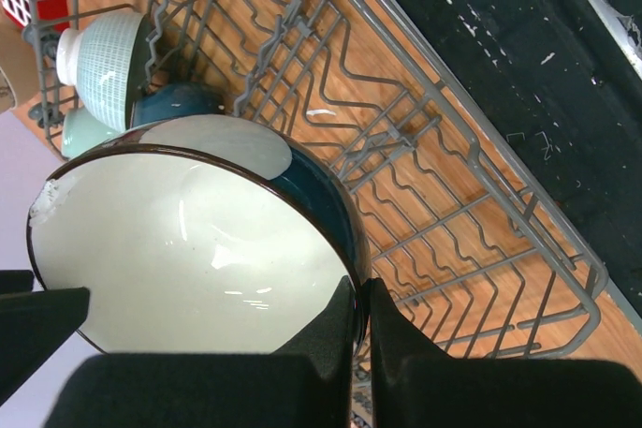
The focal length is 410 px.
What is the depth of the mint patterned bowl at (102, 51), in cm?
33.5
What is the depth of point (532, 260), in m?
0.331
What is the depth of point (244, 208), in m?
0.167
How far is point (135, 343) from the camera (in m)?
0.166
